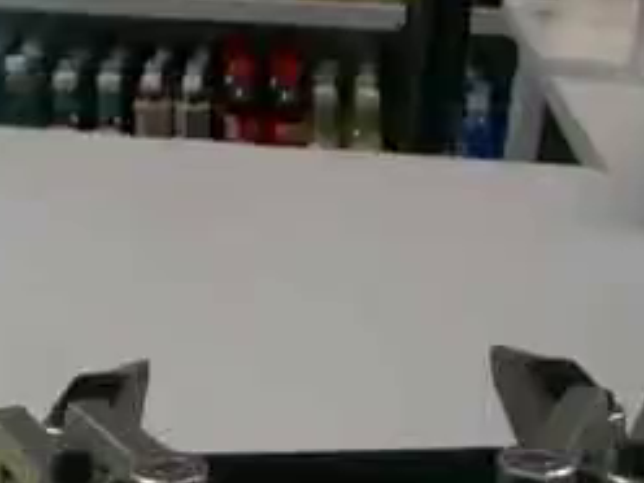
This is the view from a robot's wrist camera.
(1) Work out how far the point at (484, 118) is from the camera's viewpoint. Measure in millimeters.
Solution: 1393 millimeters.
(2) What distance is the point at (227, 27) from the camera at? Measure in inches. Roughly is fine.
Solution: 60 inches.
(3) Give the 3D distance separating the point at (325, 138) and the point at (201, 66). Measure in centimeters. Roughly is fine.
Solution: 25 centimeters.
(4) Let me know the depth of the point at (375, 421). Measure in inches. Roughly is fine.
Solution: 16 inches.
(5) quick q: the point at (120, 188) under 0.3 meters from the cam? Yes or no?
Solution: No.
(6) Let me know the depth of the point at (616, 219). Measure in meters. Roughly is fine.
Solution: 0.60 meters.
